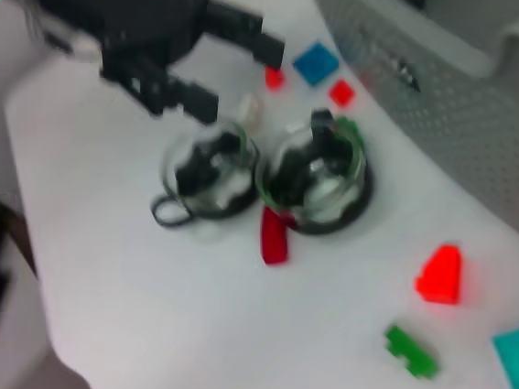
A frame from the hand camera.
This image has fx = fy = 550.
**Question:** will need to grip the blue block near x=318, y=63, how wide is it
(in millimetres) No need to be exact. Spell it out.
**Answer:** thirty-one millimetres

